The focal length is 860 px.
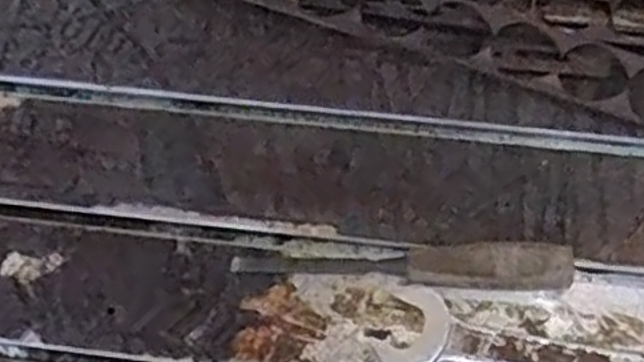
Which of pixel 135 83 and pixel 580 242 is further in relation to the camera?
pixel 135 83

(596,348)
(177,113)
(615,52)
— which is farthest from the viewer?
(177,113)

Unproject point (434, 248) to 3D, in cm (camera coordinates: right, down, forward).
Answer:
(7.6, 4.6, 57.5)

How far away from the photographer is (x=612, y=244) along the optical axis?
569 millimetres

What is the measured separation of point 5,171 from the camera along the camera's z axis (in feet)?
2.20

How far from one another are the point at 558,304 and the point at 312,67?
25.8 cm

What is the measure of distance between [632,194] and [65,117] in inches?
16.73

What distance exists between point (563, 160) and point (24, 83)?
417 mm

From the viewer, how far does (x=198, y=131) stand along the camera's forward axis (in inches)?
25.84

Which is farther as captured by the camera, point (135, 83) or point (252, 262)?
point (135, 83)

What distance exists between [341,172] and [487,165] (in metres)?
0.11

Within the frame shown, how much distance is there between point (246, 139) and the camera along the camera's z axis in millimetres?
647

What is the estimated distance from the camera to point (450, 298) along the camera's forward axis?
0.57 metres

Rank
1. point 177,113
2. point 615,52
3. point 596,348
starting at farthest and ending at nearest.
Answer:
point 177,113, point 615,52, point 596,348

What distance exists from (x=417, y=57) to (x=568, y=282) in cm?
20.7

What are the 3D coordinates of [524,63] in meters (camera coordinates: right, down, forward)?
(0.151, -0.088, 0.628)

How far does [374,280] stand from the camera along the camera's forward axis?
58.7 cm

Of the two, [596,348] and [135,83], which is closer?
[596,348]

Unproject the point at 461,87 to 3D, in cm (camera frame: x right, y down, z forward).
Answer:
(10.4, -7.0, 63.2)

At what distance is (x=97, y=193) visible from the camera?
0.65m

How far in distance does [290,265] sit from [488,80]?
198 mm

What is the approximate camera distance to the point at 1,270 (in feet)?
2.09

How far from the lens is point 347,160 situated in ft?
2.05
